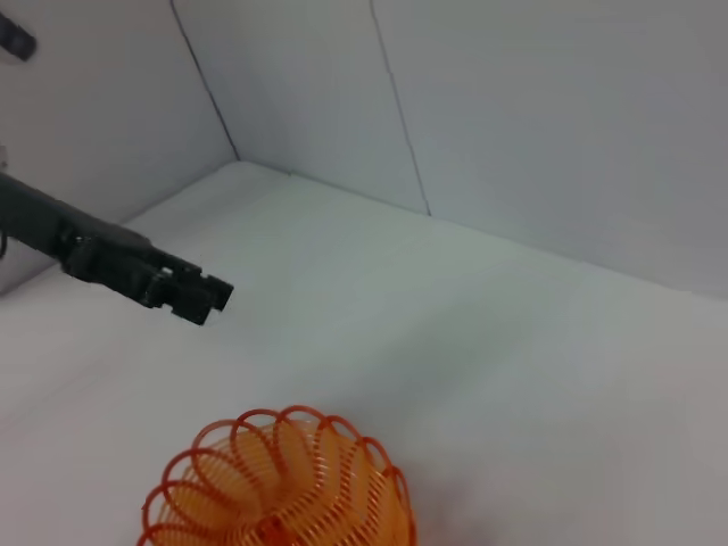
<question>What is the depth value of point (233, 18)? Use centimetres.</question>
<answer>73.9</answer>
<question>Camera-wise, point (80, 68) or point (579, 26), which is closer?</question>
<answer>point (579, 26)</answer>
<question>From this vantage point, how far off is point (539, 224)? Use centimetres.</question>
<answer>54.1</answer>
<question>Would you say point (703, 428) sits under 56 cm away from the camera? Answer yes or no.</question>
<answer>yes</answer>
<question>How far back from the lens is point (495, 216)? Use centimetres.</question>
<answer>57.9</answer>
